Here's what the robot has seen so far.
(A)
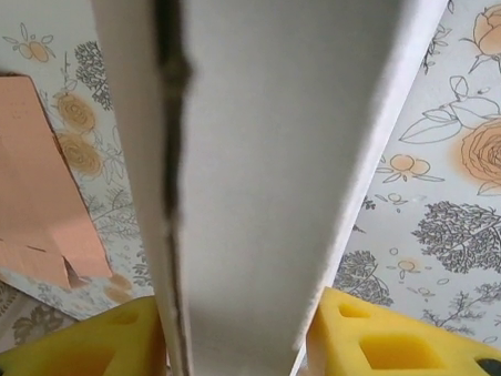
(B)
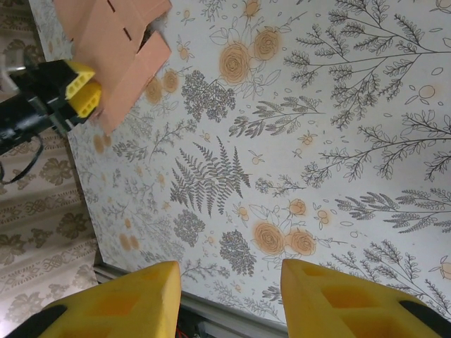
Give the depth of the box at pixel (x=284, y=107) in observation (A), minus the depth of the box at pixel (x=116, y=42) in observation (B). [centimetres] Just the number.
-33.4
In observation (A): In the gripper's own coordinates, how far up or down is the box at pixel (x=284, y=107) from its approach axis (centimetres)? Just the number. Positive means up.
5.6
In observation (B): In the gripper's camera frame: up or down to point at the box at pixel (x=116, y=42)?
up
